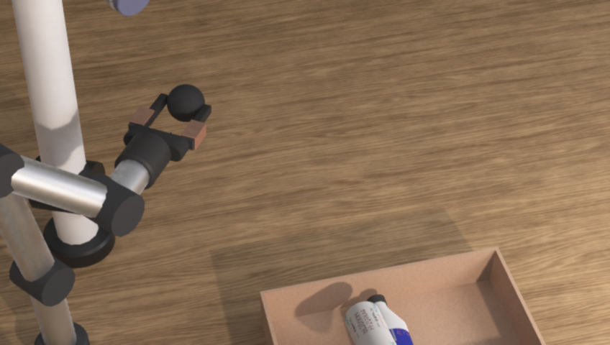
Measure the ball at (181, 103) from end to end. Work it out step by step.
Real size ≈ 5.5 cm
Edges: (172, 116), (195, 87)
Apparent size = √((195 − 172)² + (116 − 87)²) = 37 px
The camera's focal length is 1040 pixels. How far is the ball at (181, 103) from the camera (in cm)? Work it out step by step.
Distance from the camera = focal length × real size / apparent size = 1040 × 5.5 / 37 = 154.6 cm
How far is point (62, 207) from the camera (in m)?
1.31
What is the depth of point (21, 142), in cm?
191.2
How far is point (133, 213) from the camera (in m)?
1.35
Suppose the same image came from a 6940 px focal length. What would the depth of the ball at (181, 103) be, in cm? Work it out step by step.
Distance from the camera = focal length × real size / apparent size = 6940 × 5.5 / 37 = 1031.6 cm
